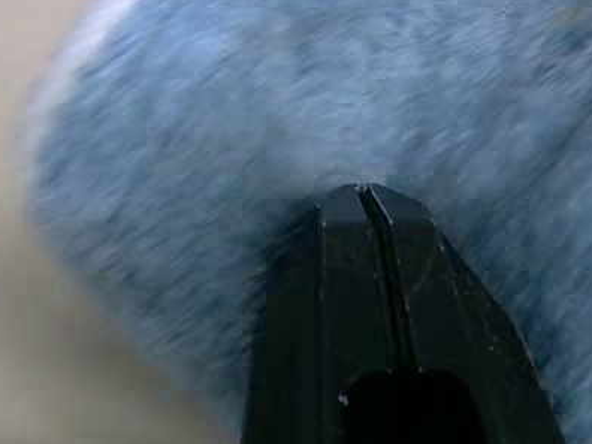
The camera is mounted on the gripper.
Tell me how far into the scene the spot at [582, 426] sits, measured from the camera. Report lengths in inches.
2.7 inches

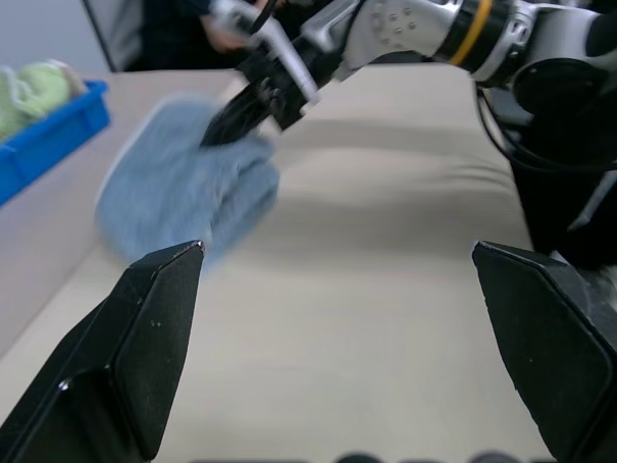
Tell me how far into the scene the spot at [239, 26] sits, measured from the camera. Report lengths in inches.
12.5 inches

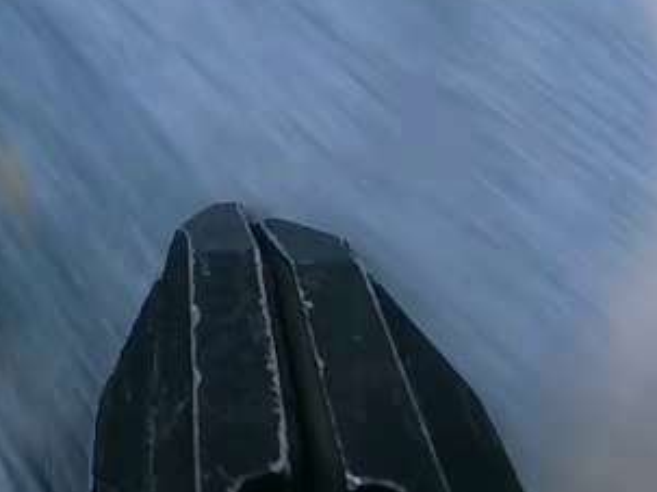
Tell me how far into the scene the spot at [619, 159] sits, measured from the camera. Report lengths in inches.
4.2 inches

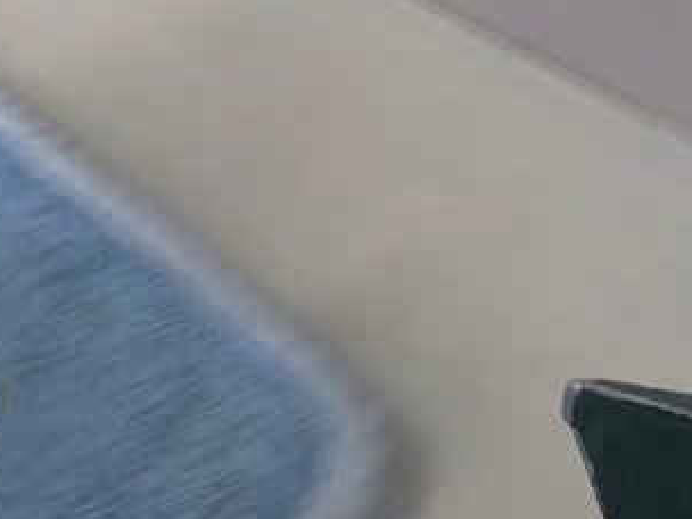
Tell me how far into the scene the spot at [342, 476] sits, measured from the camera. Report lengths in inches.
6.5 inches

